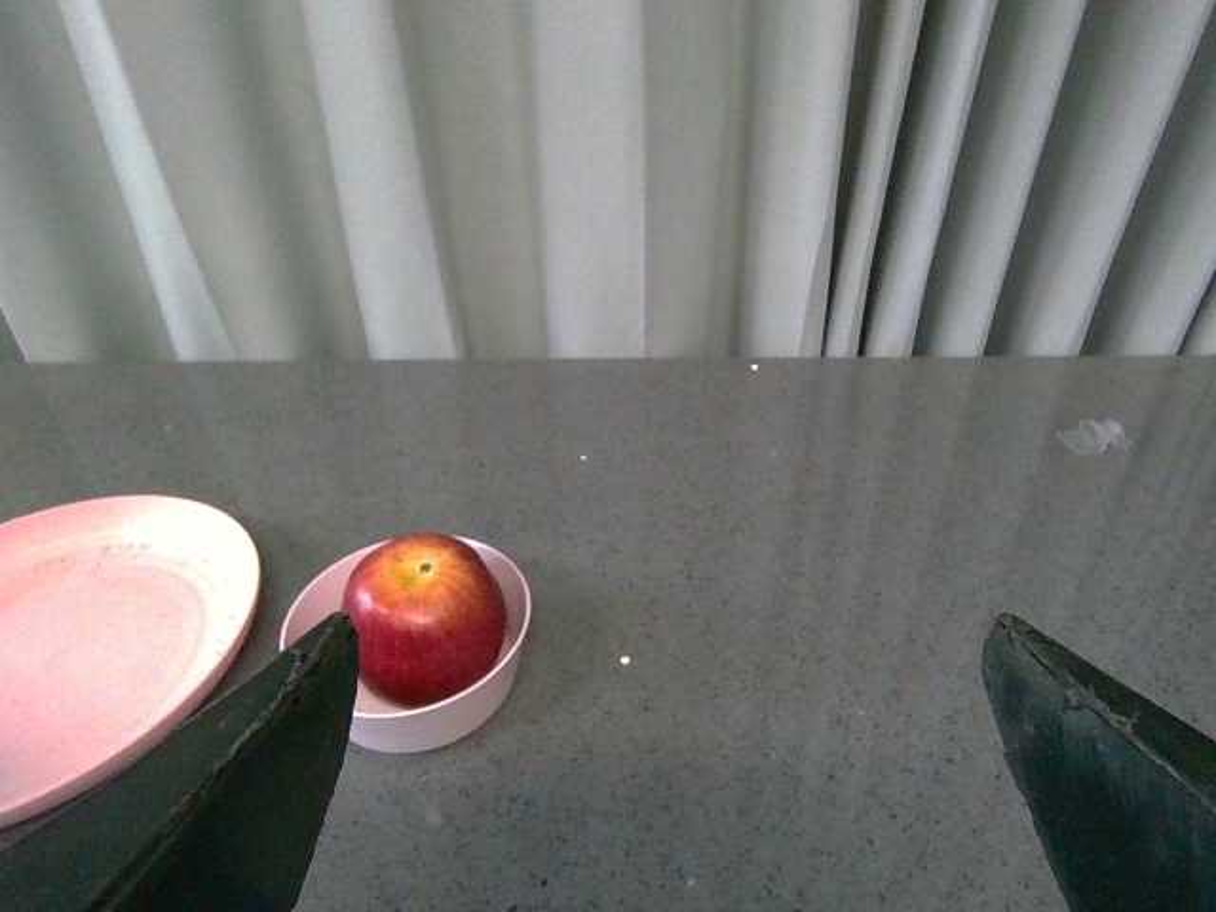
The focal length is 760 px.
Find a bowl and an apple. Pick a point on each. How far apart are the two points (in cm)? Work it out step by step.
Bowl: pixel (386, 726), depth ≈ 33.9 cm
Apple: pixel (424, 603), depth ≈ 33.8 cm
Gap in the image plane ≈ 5.9 cm
Depth gap = 33.9 − 33.8 = 0.1 cm
Total distance = √(gap in the image plane² + depth gap²) = √(5.9² + 0.1²) = 5.9 cm
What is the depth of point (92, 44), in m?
0.555
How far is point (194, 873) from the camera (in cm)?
6.7
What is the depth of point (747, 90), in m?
0.585
